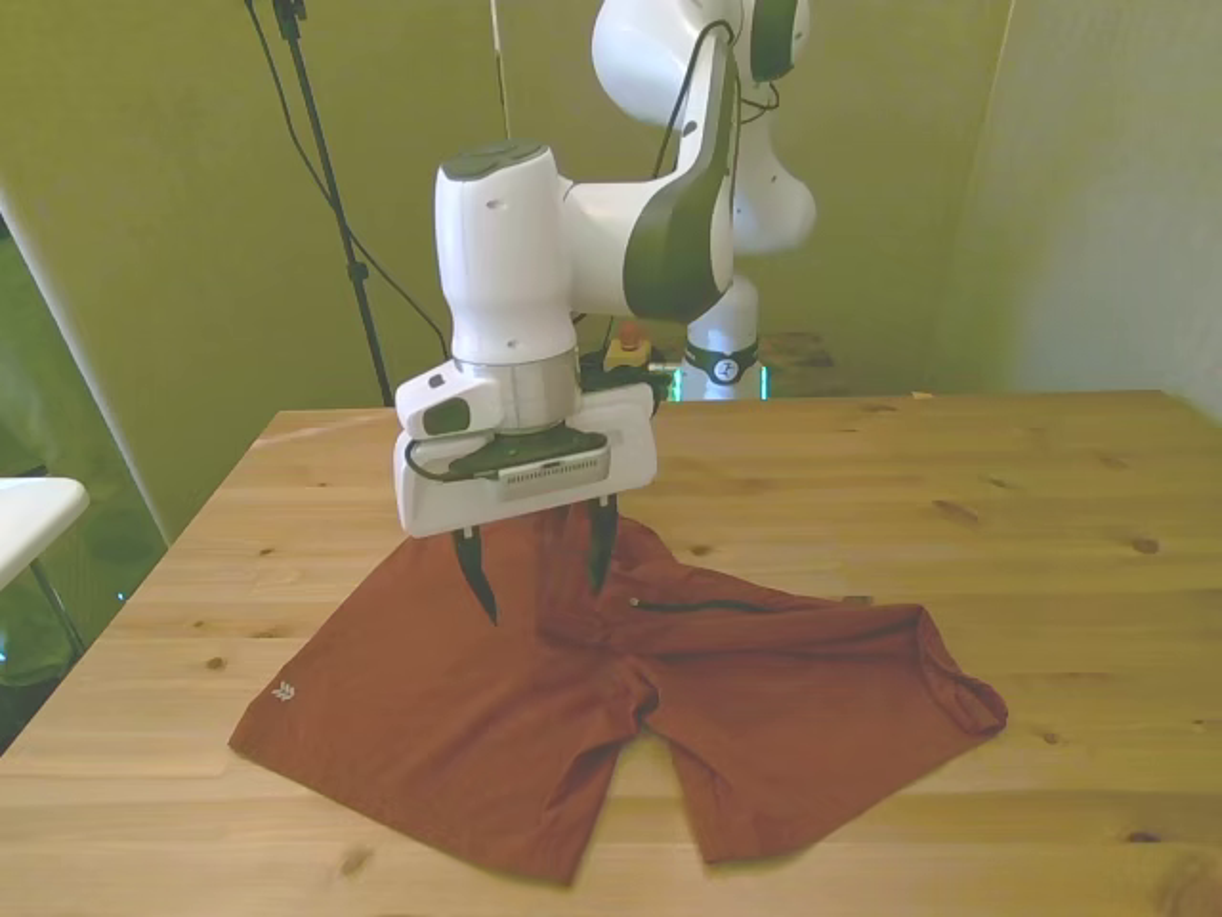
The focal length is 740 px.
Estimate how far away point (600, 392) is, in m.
0.558
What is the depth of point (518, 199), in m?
0.447
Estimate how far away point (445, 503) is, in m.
0.532
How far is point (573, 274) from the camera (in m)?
0.525
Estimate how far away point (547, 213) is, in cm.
46.2
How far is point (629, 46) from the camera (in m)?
0.604
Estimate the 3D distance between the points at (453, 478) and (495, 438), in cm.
4.2
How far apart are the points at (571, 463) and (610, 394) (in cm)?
6.0
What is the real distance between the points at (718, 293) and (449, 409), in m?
0.203
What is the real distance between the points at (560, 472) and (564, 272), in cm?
15.1
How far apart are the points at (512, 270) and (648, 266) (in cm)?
9.4
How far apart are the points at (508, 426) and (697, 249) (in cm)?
17.3
